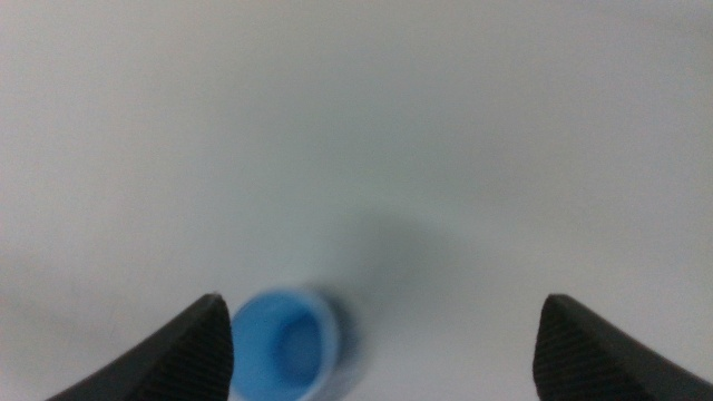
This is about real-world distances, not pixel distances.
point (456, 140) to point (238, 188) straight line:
18 centimetres
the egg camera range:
no egg in this image
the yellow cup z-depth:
not visible
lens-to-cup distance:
35 centimetres
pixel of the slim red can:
can't see any slim red can
